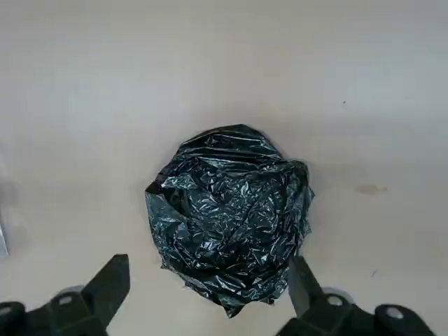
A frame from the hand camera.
Relative to the jaws, the side-to-side position of the black bag at pixel [227, 204] is 0.7 cm right.
